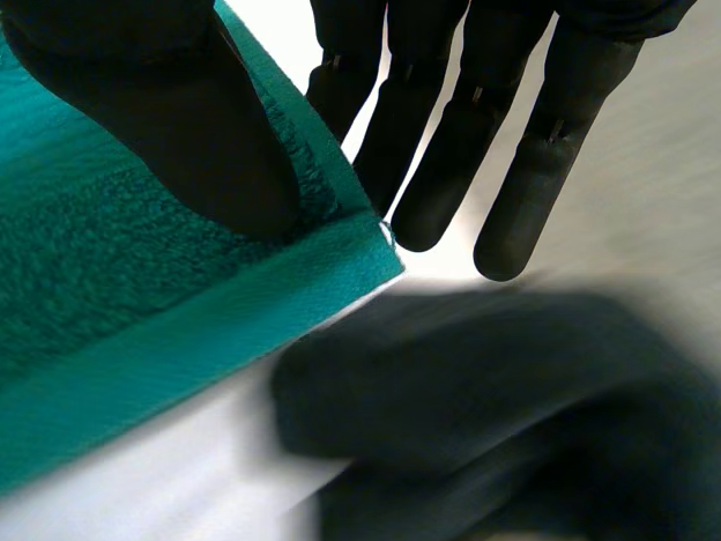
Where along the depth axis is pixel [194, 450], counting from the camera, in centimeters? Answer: About 21.9 cm from the camera.
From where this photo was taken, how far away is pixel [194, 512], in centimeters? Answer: Approximately 20.7 cm.
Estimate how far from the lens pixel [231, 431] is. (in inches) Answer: About 9.3 in from the camera.
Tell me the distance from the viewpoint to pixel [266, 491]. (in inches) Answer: Looks like 9.4 in.
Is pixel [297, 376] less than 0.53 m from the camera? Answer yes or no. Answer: Yes
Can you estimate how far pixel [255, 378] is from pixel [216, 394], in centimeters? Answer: 2.2 cm or so.
